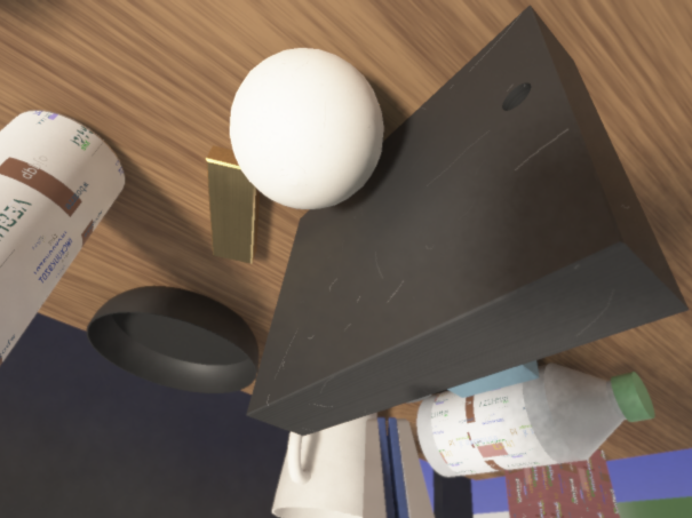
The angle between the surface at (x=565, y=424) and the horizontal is 57 deg.
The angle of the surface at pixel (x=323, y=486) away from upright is 3 deg.
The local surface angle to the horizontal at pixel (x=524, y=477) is 90 deg.
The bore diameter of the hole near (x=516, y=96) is 9 mm.
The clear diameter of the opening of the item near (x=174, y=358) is 125 mm.
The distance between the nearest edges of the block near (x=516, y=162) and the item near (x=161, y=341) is 104 mm.
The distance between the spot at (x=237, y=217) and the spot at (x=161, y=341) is 189 mm.
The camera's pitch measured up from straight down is 49 deg.
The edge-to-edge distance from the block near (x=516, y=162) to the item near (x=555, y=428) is 170 mm.
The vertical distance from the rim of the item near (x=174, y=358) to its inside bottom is 24 mm.
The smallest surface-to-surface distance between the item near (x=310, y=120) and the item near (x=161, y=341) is 145 mm.
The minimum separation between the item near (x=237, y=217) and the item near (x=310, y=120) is 20 mm.
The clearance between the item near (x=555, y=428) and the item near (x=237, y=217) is 199 mm.
